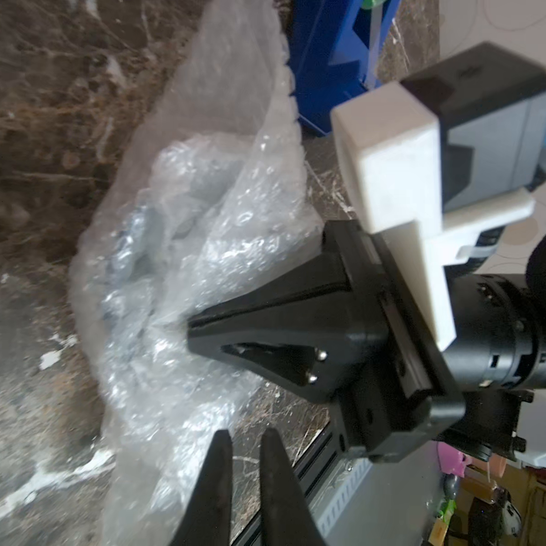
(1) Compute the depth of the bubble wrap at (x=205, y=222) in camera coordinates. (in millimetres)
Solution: 119 mm from the camera.
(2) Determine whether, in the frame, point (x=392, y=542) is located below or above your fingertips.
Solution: Point (x=392, y=542) appears below the fingertips in the frame.
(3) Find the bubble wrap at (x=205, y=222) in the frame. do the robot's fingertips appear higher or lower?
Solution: In the frame, the robot's fingertips appear lower than the bubble wrap at (x=205, y=222).
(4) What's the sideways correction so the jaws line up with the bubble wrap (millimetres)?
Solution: From here, 16 mm to the left.
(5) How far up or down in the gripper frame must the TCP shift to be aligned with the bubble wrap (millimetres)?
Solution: Nudge it 51 mm up.
